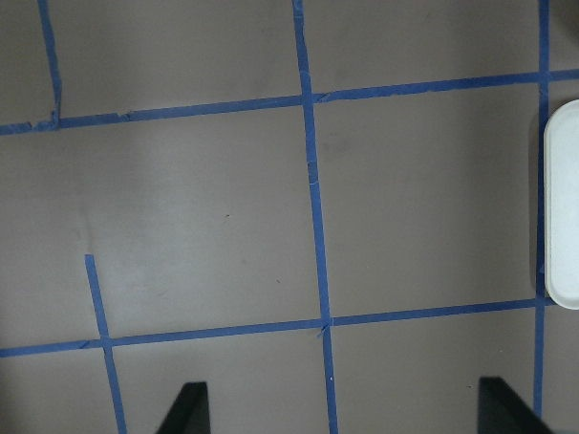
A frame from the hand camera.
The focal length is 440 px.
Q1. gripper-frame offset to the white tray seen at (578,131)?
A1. Right 26.4 centimetres, then up 12.5 centimetres, then forward 31.0 centimetres.

